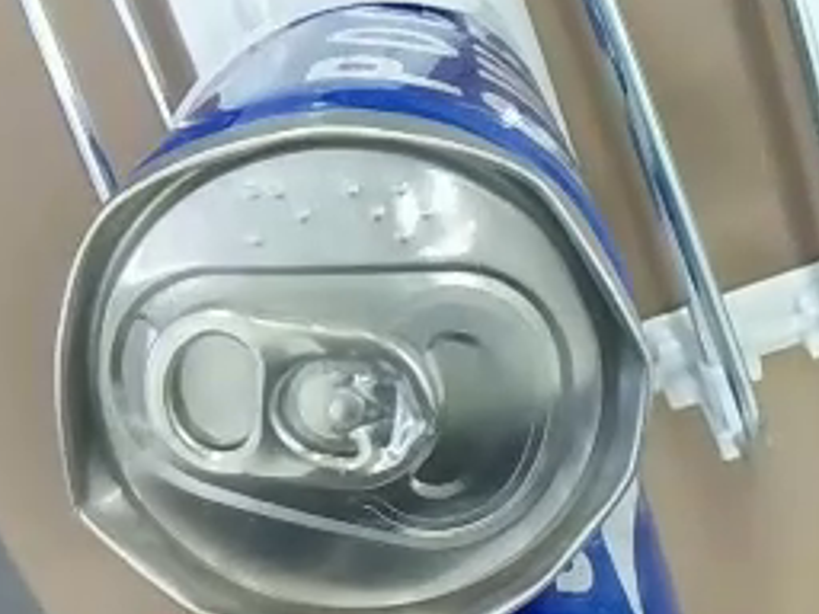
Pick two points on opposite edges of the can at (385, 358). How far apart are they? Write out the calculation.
Physical span ≈ 4.9 cm
Edges: (152, 164), (589, 529)
Span in the image = √((589 − 152)² + (529 − 164)²) = 569 px
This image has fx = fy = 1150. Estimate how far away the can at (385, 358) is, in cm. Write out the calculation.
Depth = focal length × physical span / span in the image = 1150 × 4.9 / 569 = 9.9 cm
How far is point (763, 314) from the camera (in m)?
0.247
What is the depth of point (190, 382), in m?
0.094
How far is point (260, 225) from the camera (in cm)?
9.0
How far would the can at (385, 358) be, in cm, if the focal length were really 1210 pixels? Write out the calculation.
Depth = focal length × physical span / span in the image = 1210 × 4.9 / 569 = 10.4 cm
